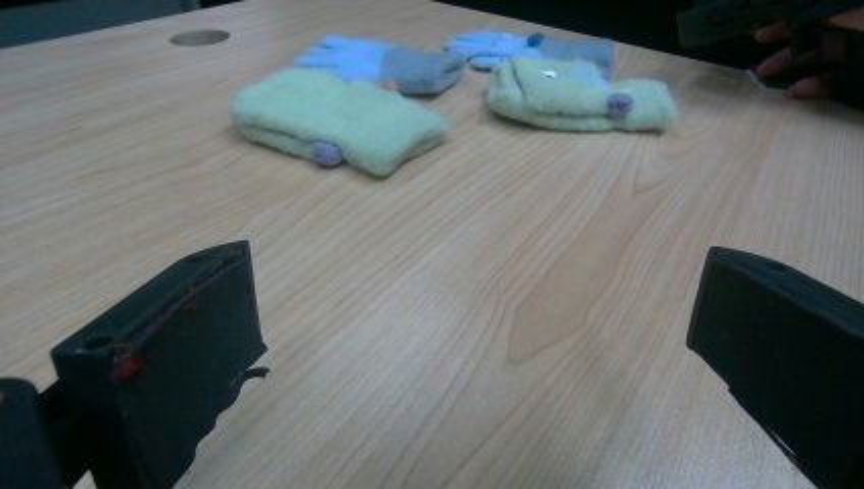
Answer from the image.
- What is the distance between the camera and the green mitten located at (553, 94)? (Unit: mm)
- 264 mm
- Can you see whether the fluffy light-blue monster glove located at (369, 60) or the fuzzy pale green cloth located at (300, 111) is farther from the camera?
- the fluffy light-blue monster glove
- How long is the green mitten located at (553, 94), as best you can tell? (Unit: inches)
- 4.5 in
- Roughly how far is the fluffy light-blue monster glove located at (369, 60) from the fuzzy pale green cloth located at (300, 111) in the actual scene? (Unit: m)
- 0.112 m
